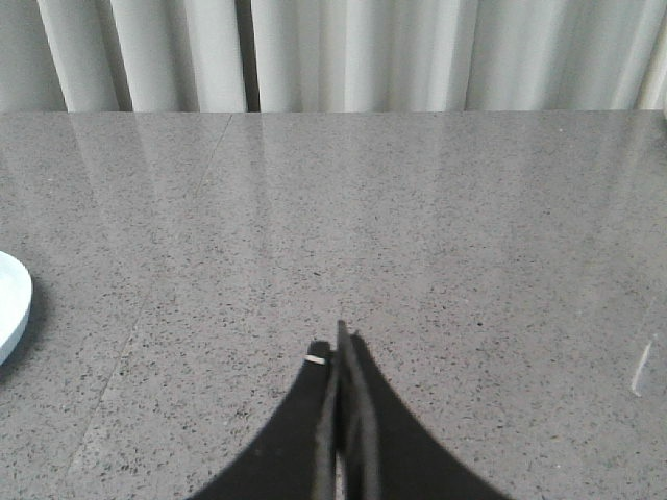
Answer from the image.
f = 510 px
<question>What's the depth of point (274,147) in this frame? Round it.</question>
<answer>60 cm.</answer>
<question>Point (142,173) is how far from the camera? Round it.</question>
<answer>54 cm.</answer>
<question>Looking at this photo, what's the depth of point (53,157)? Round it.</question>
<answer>58 cm.</answer>
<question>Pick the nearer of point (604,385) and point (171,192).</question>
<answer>Point (604,385).</answer>
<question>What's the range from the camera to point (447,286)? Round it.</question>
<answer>39 cm.</answer>
